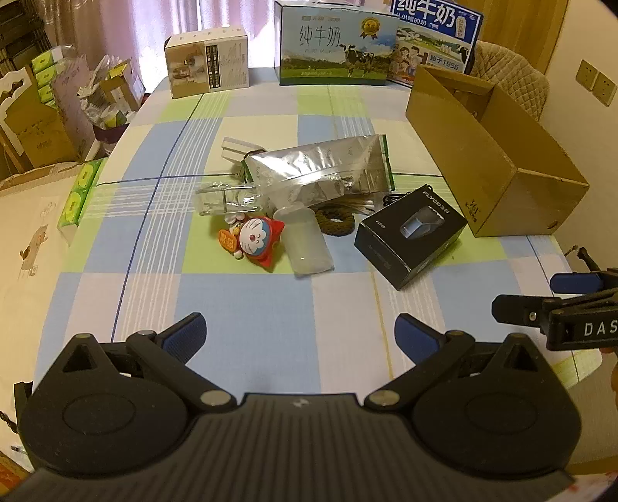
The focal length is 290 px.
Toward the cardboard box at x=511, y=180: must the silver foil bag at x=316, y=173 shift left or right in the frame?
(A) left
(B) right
(B) right
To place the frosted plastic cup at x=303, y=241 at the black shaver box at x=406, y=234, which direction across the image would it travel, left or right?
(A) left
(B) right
(B) right
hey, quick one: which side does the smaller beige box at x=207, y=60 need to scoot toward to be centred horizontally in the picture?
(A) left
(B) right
(B) right
